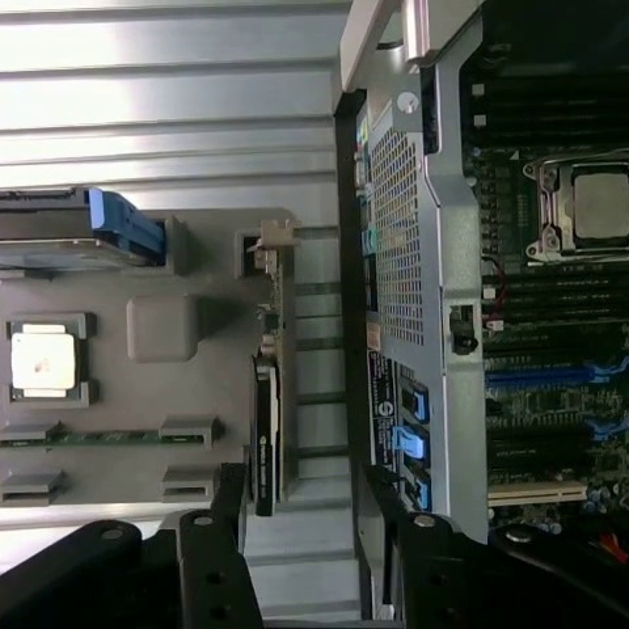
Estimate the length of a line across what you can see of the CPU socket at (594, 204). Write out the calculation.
True size ≈ 7.4 cm
Endpoints: (593, 153), (597, 260)
Size in pixels = sqrt((597 - 593)^2 + (260 - 153)^2) = 107 px
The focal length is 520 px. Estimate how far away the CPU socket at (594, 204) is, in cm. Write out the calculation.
Depth = focal length * true size / size in pixels = 520 * 7.4 / 107 = 36.0 cm
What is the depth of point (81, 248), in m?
0.226
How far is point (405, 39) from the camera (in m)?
0.211
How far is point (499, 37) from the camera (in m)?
0.294
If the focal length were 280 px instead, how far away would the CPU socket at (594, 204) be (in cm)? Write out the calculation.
Depth = focal length * true size / size in pixels = 280 * 7.4 / 107 = 19.4 cm
